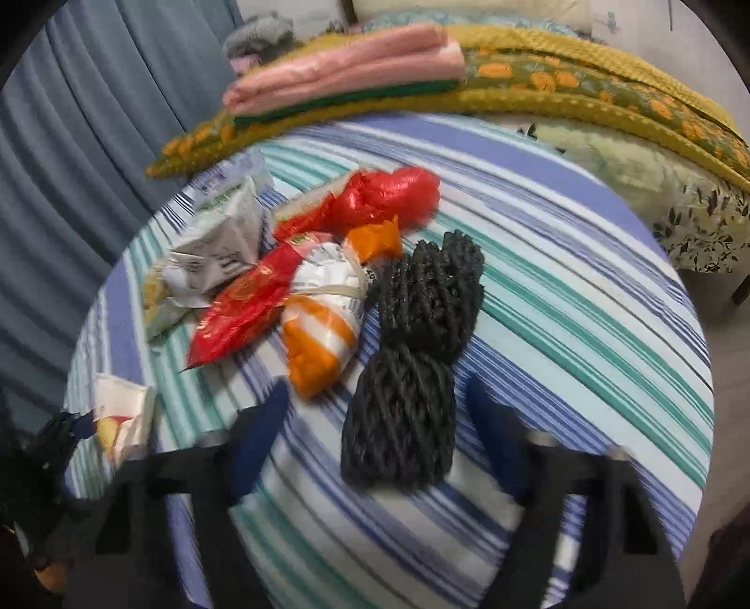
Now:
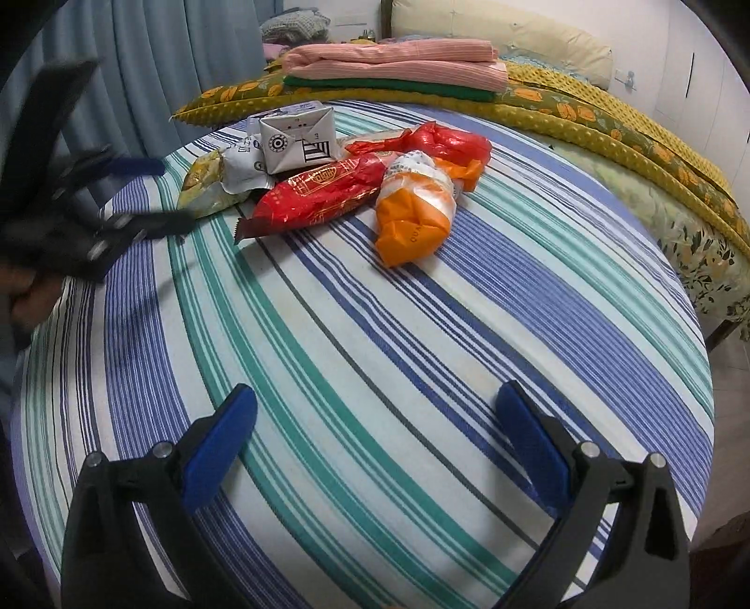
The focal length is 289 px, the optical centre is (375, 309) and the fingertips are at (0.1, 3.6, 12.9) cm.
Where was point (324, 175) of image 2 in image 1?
[245, 289]
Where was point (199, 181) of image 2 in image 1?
[152, 301]
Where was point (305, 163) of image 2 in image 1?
[228, 276]
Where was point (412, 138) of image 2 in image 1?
[338, 204]
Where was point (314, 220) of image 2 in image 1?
[244, 342]
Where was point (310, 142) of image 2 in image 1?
[223, 256]
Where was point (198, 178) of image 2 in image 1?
[150, 299]
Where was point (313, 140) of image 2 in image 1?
[225, 253]
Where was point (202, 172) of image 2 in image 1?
[152, 292]
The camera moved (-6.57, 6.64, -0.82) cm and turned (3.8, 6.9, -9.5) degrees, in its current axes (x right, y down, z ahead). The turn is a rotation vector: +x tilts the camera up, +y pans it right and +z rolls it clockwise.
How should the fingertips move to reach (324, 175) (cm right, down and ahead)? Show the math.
Match in image 1: (245, 289)
Lens distortion: small
With the camera's turn undone = (245, 289) rotated by (-3.8, -6.9, 9.5) degrees = (205, 282)
Disparity in x = 205 - 324 = -119 px
Pixels from centre = 205 - 375 = -170 px
Depth = (focal length * move right - pixels from centre * move ahead) / disparity = (289 * (-6.57) - (-170) * (-0.82)) / (-119) = (-1898.73 - 139.4) / (-119) = -2038.13 / (-119) = 17.1 cm
Right of the camera: about -3.3 cm
Down from the camera: about -8.7 cm
Offset = (right, down, depth) - fingertips = (-3.3, -8.7, 17.1) - (0.1, 3.6, 12.9) = (-3.4, -12.3, 4.2) cm
Between the fingers? no
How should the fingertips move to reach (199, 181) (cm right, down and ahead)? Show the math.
Match in image 1: (152, 301)
Lens distortion: too large to triangulate
Depth by eye: about 16.4 cm
Right of the camera: about -12.6 cm
Down from the camera: about -9.3 cm
Offset = (right, down, depth) - fingertips = (-12.6, -9.3, 16.4) - (0.1, 3.6, 12.9) = (-12.7, -12.9, 3.5) cm
Between the fingers? no
